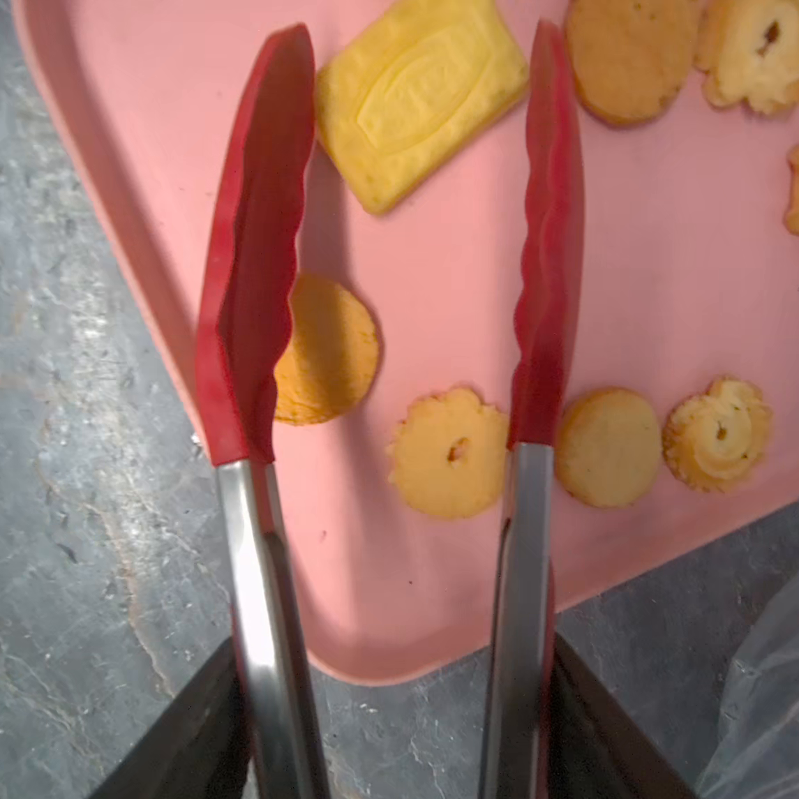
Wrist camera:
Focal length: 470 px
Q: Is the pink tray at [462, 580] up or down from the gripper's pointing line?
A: Down.
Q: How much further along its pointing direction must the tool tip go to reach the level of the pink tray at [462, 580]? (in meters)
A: Approx. 0.061 meters.
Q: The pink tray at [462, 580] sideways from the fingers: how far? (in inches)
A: Right by 0.9 inches.
